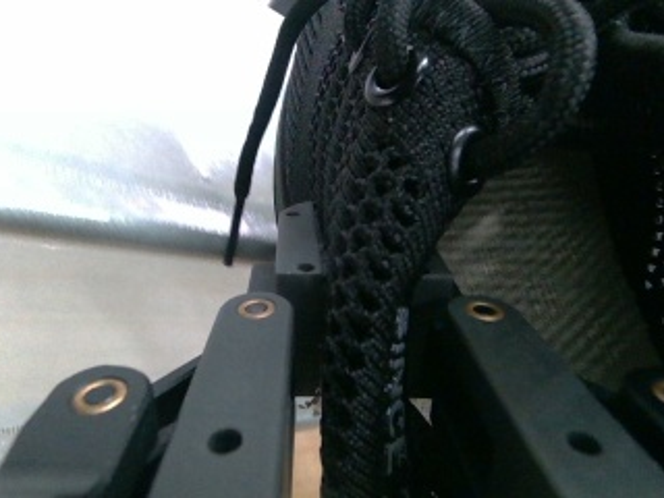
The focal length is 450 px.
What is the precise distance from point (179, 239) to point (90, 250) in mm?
85

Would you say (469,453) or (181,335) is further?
(181,335)

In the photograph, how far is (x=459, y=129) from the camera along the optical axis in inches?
3.00

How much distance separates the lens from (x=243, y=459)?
50 mm

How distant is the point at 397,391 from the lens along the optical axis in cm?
7.8

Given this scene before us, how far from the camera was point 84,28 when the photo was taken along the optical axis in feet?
1.558

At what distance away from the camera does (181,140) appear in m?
0.507

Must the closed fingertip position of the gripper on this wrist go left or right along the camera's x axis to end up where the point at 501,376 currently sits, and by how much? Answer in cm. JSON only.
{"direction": "right", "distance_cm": 1.8}

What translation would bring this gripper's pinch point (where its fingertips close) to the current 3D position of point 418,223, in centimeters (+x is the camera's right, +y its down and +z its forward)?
(0.9, -0.6, -3.5)

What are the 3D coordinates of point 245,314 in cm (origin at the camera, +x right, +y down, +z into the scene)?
(-1.5, 1.1, 7.6)

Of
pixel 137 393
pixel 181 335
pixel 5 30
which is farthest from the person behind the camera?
pixel 5 30

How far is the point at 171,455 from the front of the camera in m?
0.050

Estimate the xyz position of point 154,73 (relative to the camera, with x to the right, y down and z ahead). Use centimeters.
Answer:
(-21.5, -21.3, 53.6)

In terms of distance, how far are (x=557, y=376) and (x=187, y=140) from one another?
514 millimetres

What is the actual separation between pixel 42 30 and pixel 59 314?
0.334 meters

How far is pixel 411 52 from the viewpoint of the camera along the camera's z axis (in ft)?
0.249

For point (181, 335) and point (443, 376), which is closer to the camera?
point (443, 376)

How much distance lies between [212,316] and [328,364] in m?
0.318

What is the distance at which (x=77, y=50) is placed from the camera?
18.42 inches

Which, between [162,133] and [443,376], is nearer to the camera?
[443,376]

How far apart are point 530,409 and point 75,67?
0.539 m

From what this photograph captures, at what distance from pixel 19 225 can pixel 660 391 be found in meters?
0.372

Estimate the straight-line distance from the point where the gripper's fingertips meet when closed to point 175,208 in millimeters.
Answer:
361

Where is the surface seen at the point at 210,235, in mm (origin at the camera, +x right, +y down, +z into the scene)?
(-120, -13, 442)

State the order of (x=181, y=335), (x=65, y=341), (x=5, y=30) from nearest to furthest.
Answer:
(x=65, y=341) → (x=181, y=335) → (x=5, y=30)

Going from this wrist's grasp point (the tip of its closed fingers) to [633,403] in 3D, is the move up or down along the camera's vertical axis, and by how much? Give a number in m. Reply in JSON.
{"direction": "down", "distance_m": 0.019}

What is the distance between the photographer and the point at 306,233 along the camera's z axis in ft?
0.323
